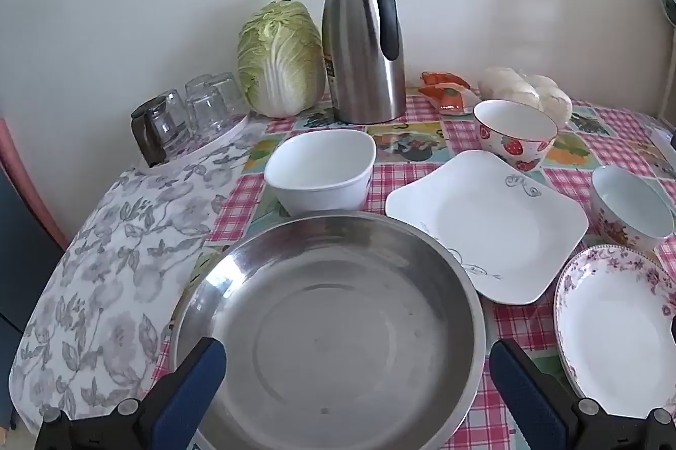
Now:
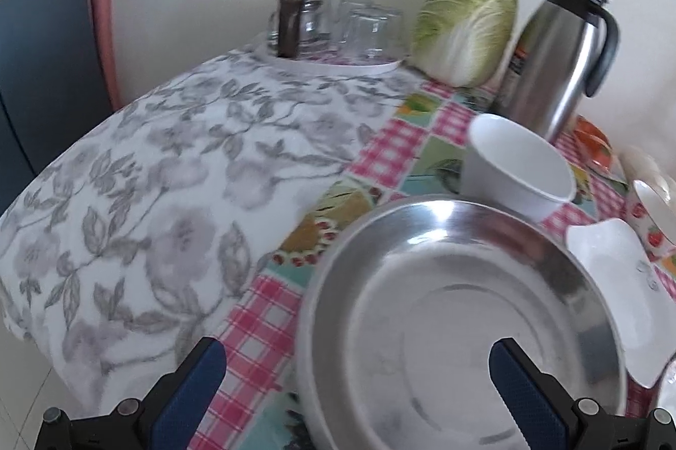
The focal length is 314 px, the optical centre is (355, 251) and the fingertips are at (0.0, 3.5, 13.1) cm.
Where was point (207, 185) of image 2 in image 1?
[124, 295]
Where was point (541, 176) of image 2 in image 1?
[341, 168]
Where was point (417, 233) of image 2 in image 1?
[245, 270]
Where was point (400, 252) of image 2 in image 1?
[236, 291]
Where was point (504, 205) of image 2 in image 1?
[316, 210]
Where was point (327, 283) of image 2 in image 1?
[179, 344]
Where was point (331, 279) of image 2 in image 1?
[183, 339]
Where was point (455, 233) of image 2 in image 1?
[280, 253]
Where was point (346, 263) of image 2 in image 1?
[194, 321]
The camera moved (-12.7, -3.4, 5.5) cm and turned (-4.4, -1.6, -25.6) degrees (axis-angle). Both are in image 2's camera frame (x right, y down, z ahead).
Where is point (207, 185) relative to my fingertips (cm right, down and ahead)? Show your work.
Same point in image 1: (124, 295)
Lens distortion: too large to triangulate
Depth by eye ≈ 24.0 cm
Right of the camera ≈ -12.5 cm
Down from the camera ≈ -5.5 cm
Offset = (right, down, depth) - fingertips = (-12.5, -5.5, 24.0) - (0.0, 3.5, 13.1) = (-12.5, -9.0, 10.9) cm
Would closing now pinch that exact spot? no
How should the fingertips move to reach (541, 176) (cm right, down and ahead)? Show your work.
Same point in image 1: (341, 168)
Lens distortion: too large to triangulate
Depth by eye ≈ 26.7 cm
Right of the camera ≈ 18.6 cm
Down from the camera ≈ -7.5 cm
Offset = (right, down, depth) - fingertips = (18.6, -7.5, 26.7) - (0.0, 3.5, 13.1) = (18.6, -11.0, 13.6) cm
Would closing now pinch that exact spot? no
